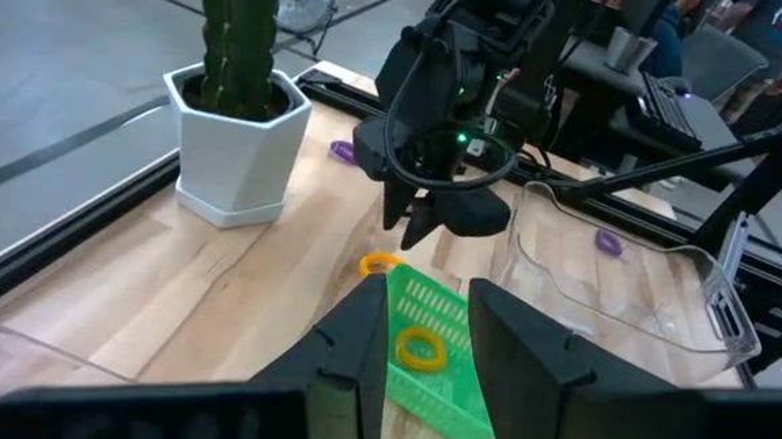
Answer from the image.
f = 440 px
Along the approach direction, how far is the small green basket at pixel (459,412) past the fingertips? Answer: Around 0.180 m forward.
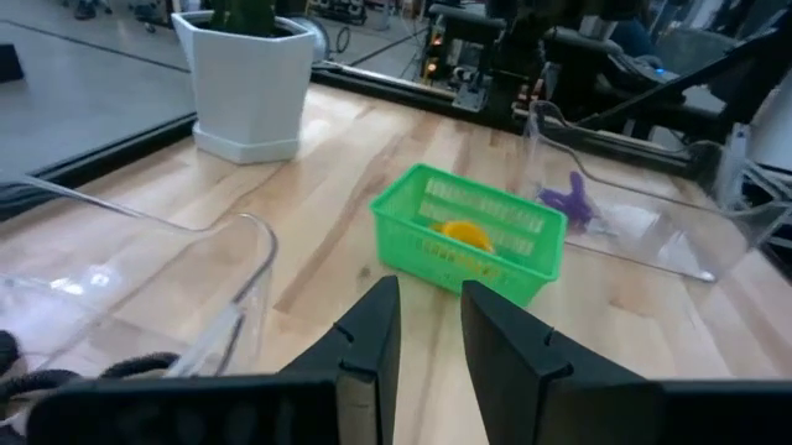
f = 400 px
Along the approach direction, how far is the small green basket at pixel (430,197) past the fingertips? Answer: Around 0.308 m forward.
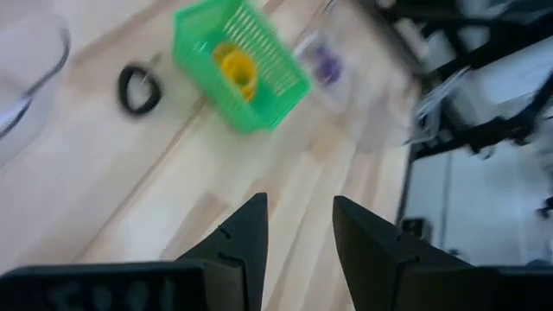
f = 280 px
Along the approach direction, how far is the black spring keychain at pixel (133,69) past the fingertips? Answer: Around 0.207 m forward.
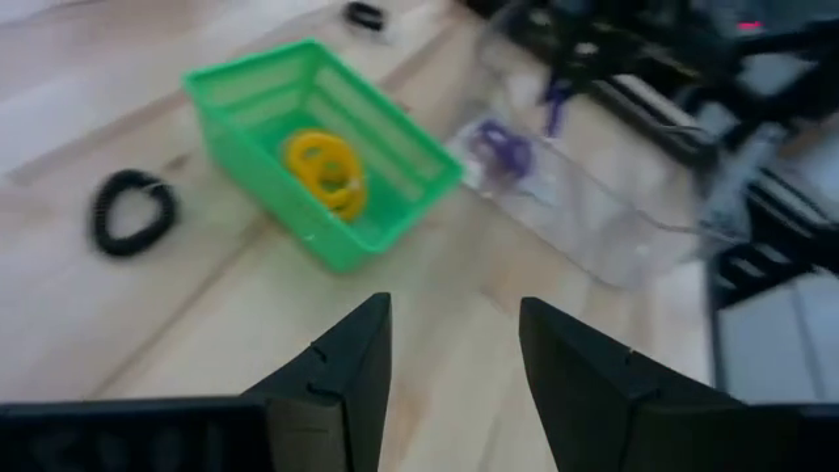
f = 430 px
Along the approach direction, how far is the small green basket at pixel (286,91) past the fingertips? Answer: Around 0.250 m forward.
